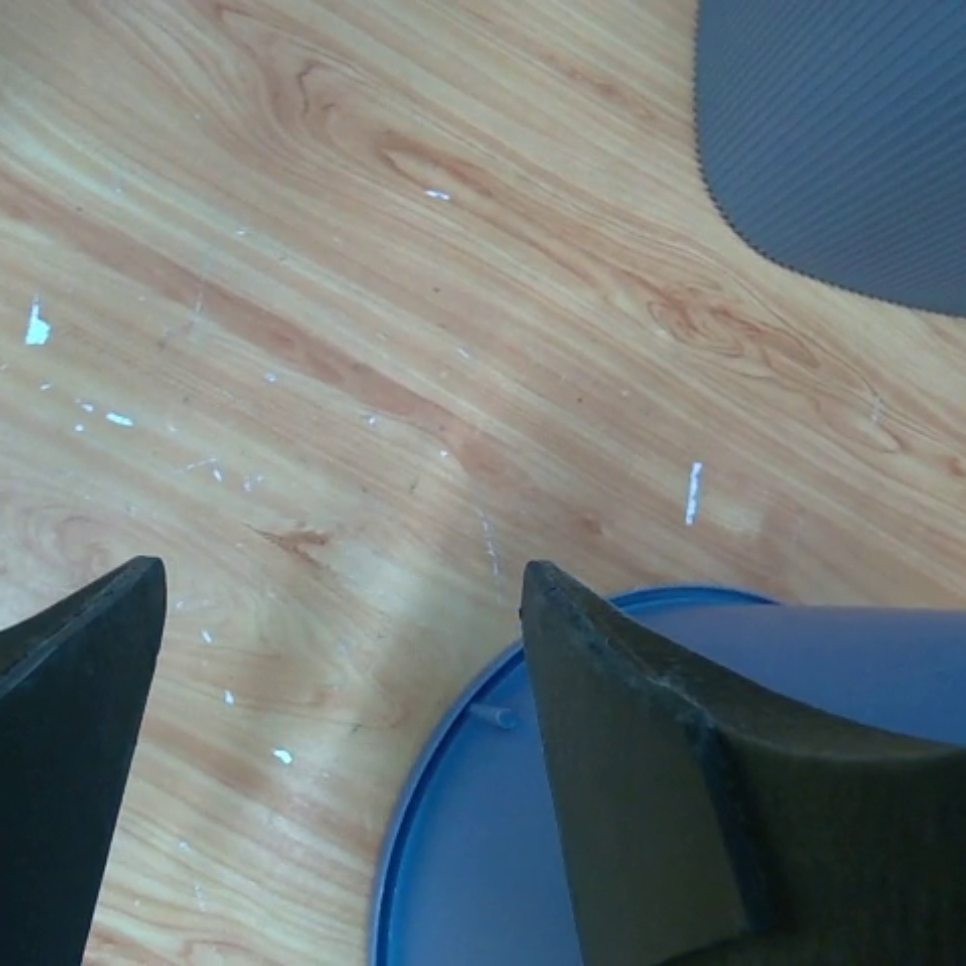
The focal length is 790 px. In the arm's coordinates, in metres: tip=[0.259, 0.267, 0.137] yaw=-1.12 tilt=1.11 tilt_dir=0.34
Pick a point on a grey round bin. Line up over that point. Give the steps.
Grey round bin: pixel (860, 121)
Spot straight below the gripper: (277, 617)
Offset right in the image ~ 0.189 m
Offset up in the image ~ 0.165 m
Image right, in the arm's axes = (cos(yaw), sin(yaw)) = (cos(-1.12), sin(-1.12)) = (0.436, -0.900)
Image up, in the arm's axes = (-sin(yaw), cos(yaw)) = (0.900, 0.436)
Move = offset right * image right + offset up * image up = 0.189 * (0.436, -0.900) + 0.165 * (0.900, 0.436) = (0.231, -0.098) m
Goal = tip + move = (0.259, 0.267) + (0.231, -0.098) = (0.490, 0.169) m
Distance to move = sqrt(0.231**2 + (-0.098)**2) = 0.251 m
Lined up before the move (within 0.02 m)? 0.251 >= 0.02, so no
